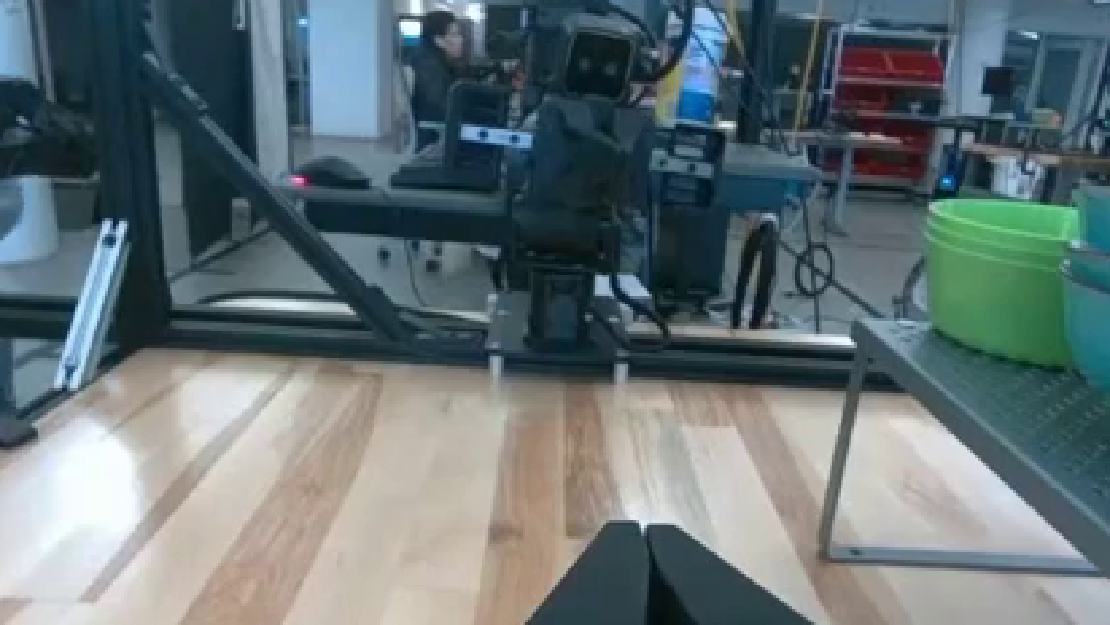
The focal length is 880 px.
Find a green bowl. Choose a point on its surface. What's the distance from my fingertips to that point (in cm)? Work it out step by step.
Where the fingertips would meet: at (644, 557), depth ≈ 10.9 cm
Green bowl: at (995, 297), depth ≈ 38.5 cm
Forward = object depth - fingertip depth = 38.5 - 10.9 = 27.6 cm
Right of the fingertips ≈ 18.2 cm
Down from the fingertips ≈ -6.8 cm
Straight-line distance = √(forward² + right² + down²) = √(27.6² + 18.2² + (-6.8)²) = 33.8 cm
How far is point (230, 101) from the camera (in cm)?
338.9
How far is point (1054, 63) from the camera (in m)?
3.733
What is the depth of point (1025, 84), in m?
3.752
